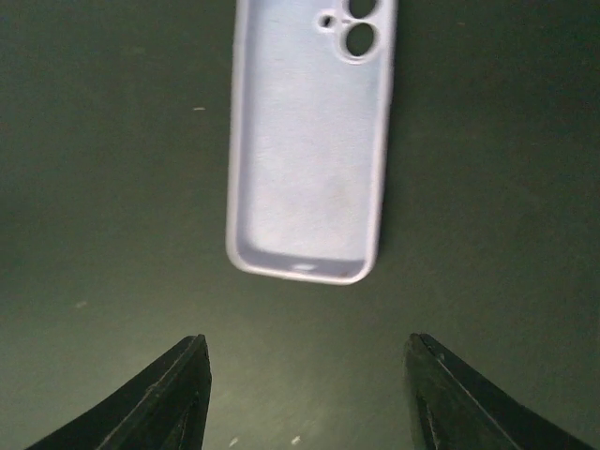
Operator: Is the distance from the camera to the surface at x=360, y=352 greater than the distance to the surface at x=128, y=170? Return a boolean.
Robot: False
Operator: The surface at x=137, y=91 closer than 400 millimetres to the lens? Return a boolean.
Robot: True
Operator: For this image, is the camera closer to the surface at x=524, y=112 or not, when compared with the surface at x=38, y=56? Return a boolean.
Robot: True
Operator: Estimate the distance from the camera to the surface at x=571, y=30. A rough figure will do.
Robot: Approx. 151 millimetres.
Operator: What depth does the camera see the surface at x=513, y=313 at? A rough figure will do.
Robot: Approx. 166 millimetres.
